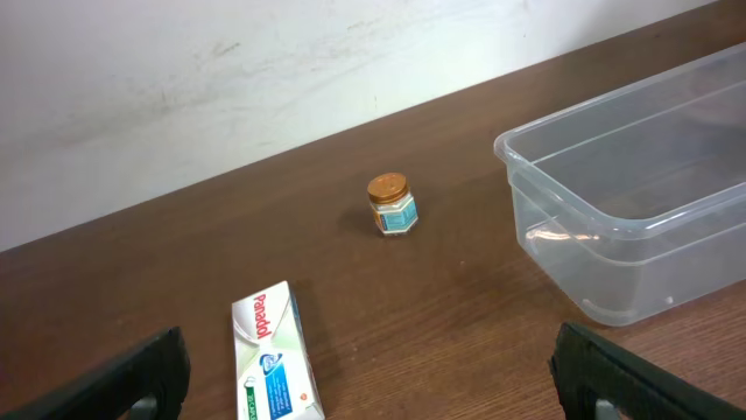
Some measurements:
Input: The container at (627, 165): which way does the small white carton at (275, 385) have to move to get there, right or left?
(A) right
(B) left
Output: A
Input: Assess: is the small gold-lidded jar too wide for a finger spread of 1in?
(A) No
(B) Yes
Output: B
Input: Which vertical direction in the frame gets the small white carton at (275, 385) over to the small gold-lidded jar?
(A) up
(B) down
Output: A
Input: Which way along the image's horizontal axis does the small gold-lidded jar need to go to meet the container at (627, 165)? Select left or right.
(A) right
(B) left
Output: A
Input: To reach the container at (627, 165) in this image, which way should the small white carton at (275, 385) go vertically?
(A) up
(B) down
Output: A
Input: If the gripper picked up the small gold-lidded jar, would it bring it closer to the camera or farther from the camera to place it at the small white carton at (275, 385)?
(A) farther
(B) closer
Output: B
